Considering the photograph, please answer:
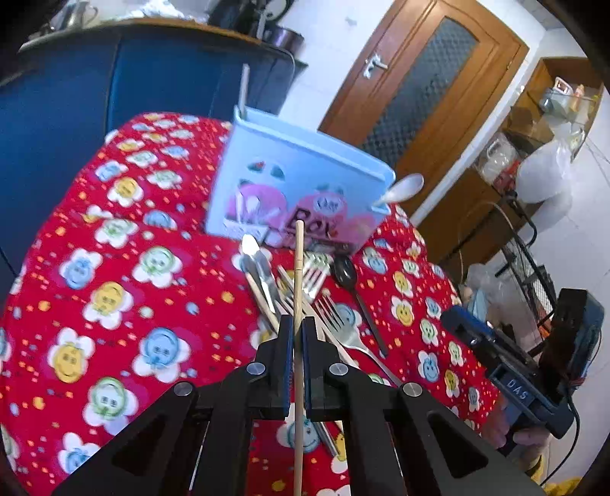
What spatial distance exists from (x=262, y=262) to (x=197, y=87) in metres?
0.753

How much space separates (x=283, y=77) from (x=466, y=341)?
1.423 metres

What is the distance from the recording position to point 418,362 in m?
0.212

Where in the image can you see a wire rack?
(530, 267)

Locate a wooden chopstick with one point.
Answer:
(298, 267)

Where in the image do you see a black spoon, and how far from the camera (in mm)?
(345, 269), 245 mm

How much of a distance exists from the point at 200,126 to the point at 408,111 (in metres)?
1.301

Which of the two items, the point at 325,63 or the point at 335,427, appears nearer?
the point at 335,427

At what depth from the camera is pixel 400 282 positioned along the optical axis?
0.959ft

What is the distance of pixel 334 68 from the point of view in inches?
42.52

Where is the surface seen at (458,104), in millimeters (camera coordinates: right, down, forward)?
(962, -951, 942)

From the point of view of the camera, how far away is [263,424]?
12.7 centimetres

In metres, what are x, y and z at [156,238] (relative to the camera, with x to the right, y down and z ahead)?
(-0.128, -0.020, 0.181)

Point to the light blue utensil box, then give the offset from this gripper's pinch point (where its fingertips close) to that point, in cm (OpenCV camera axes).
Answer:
(290,168), offset (-0.7, -10.8, 4.6)

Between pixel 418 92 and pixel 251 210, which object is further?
pixel 418 92

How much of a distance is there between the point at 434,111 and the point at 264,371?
5.191 ft

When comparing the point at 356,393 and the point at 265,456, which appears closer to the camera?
the point at 356,393

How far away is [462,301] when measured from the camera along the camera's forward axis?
50.5 cm

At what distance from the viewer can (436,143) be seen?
116.3 centimetres

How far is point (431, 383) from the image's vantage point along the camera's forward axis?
199 mm

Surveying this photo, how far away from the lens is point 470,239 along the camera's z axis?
558 millimetres
